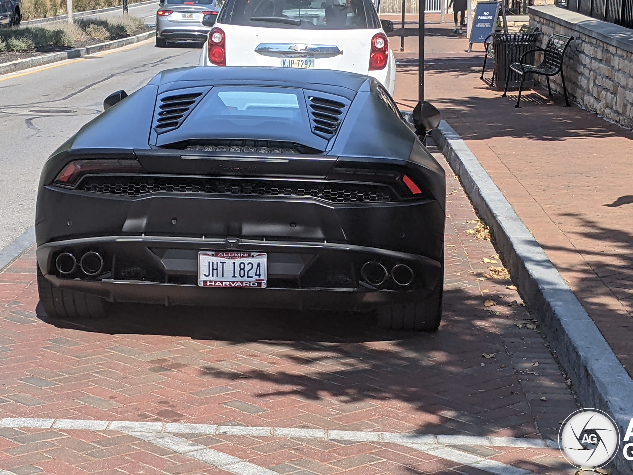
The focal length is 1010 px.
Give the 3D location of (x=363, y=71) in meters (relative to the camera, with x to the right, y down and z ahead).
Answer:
(0.52, -1.83, 11.21)

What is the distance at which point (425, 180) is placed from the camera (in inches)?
202

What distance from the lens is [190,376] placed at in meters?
5.01

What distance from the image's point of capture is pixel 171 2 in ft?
101

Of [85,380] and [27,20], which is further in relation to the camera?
[27,20]

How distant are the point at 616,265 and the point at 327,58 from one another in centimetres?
537

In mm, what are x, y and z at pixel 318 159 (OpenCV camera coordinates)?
(12, -377, 4904)

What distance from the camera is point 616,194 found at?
880cm

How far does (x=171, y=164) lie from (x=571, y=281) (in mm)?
2668

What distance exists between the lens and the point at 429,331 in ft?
18.7

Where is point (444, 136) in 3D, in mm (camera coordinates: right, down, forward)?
(1541, -1212, 12240)

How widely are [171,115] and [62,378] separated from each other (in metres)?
1.54

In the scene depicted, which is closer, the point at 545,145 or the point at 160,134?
the point at 160,134

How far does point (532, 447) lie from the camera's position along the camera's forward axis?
14.0 feet

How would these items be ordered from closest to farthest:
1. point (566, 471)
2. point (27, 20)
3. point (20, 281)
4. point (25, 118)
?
point (566, 471) → point (20, 281) → point (25, 118) → point (27, 20)

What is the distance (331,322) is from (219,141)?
1418 mm

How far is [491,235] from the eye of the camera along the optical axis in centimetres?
797

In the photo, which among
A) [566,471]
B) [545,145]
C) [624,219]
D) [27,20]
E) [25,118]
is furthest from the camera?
[27,20]

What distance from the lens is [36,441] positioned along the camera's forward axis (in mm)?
4186

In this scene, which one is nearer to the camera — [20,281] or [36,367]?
[36,367]

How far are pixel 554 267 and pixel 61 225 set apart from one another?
122 inches

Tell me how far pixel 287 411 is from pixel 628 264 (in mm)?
3003

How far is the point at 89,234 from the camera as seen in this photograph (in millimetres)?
5039
